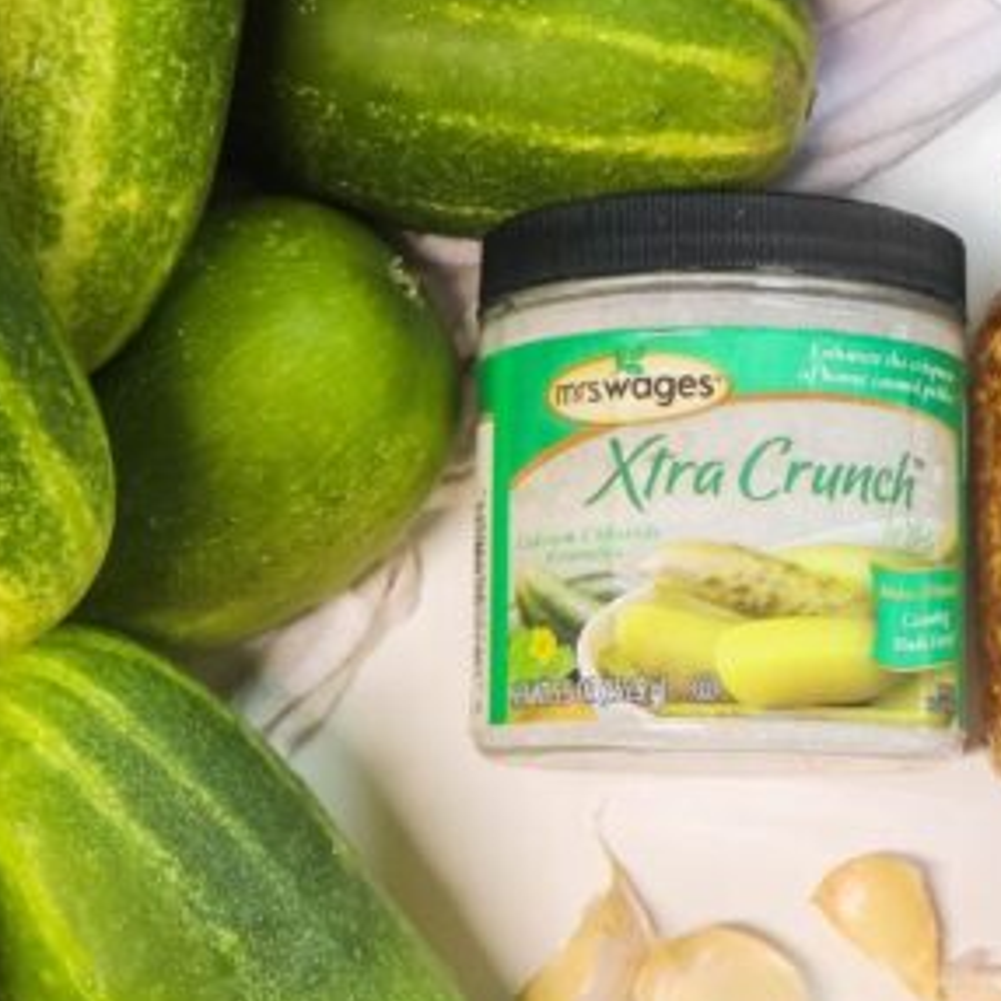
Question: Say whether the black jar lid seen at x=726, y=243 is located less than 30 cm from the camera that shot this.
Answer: nope

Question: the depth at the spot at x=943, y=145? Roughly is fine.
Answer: 67 cm

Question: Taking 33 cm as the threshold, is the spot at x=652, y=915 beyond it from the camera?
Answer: yep

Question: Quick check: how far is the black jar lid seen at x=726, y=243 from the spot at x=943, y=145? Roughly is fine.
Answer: 7 cm

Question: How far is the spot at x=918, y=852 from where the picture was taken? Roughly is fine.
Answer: 68 cm

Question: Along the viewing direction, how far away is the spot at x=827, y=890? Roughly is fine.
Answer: 67 cm

